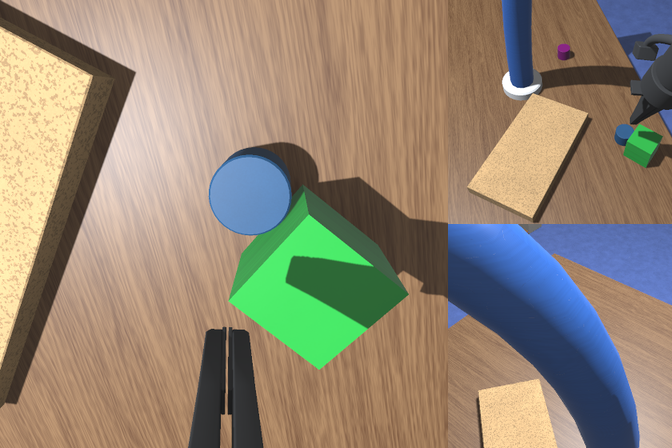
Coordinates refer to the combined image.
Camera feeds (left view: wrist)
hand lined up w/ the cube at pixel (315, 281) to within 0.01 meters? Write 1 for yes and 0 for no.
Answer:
0
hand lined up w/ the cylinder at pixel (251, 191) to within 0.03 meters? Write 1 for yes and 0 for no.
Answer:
1
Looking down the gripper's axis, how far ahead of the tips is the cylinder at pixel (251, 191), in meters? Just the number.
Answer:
0.069
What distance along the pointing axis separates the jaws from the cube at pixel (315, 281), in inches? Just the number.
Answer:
1.4
